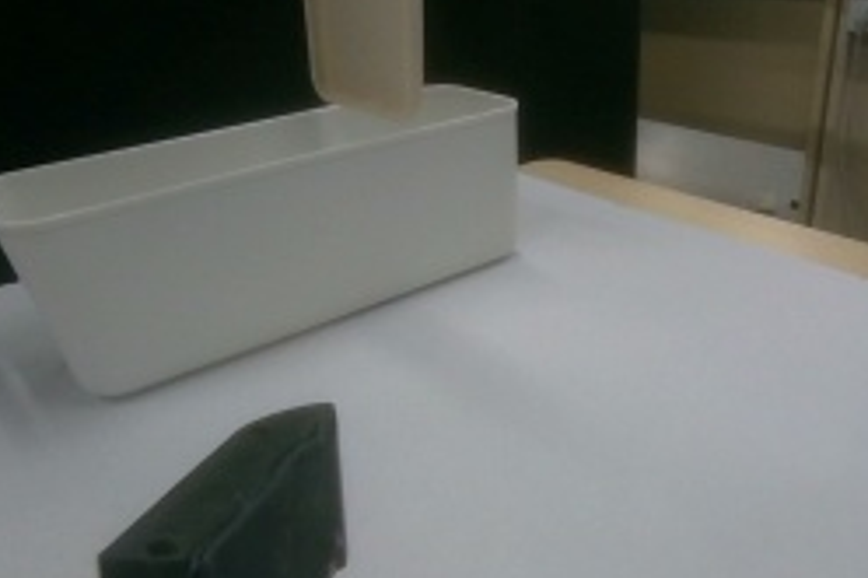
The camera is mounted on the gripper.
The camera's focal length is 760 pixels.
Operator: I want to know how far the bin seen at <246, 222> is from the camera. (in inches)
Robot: The camera sees the bin seen at <246, 222> at a depth of 14.5 in.
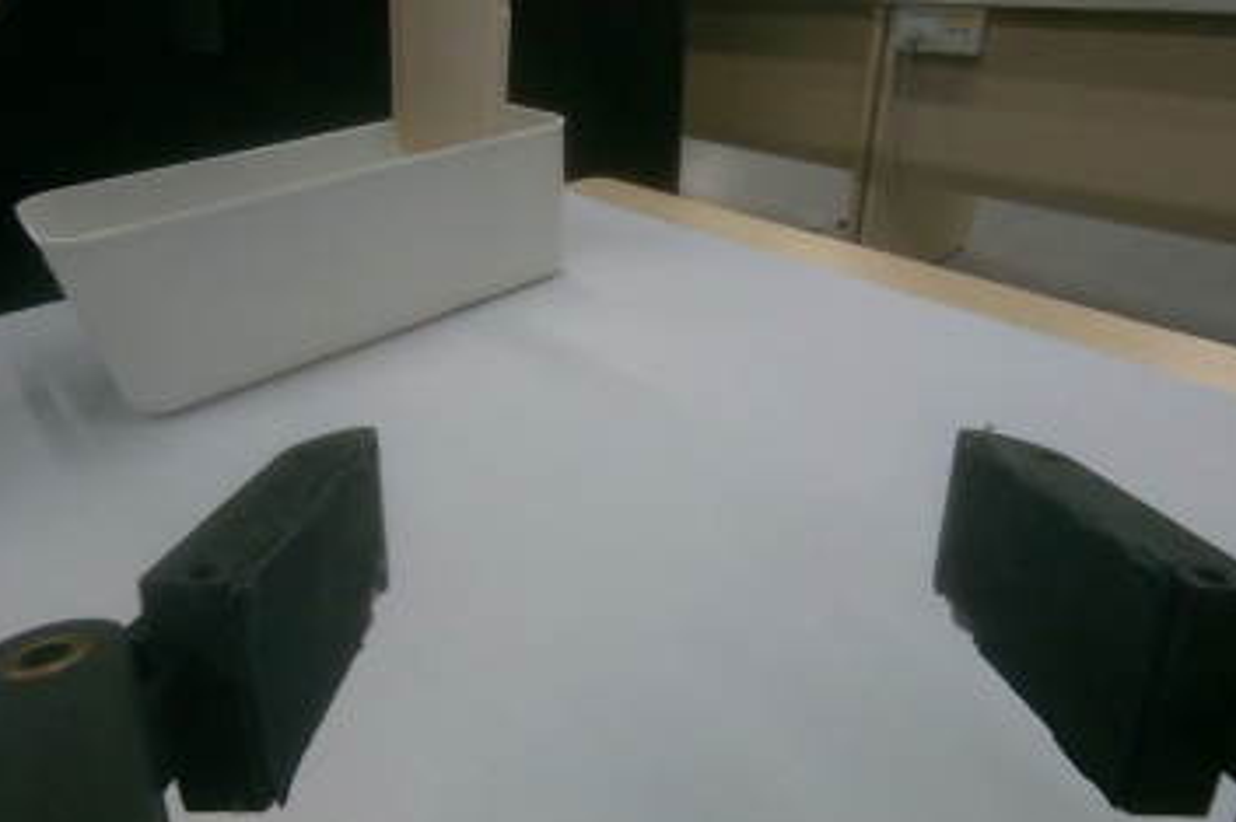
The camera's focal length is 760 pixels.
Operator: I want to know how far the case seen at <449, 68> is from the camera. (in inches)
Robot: The camera sees the case seen at <449, 68> at a depth of 17.6 in.
